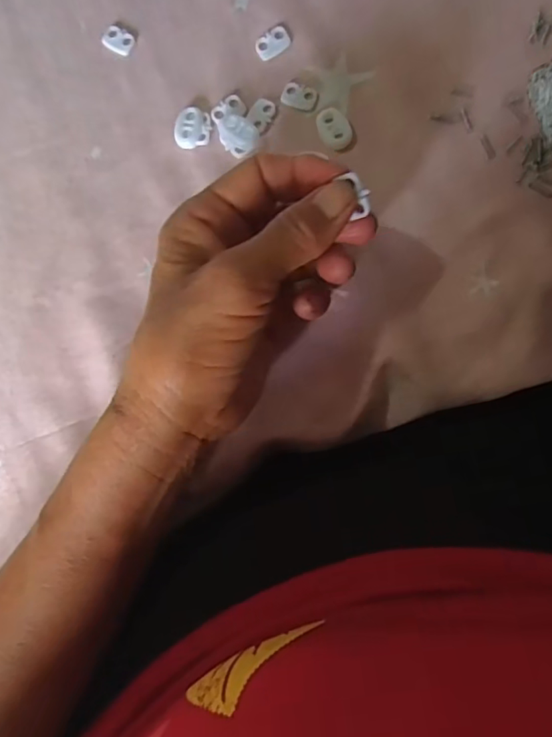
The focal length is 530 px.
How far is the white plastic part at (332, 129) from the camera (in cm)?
27.2
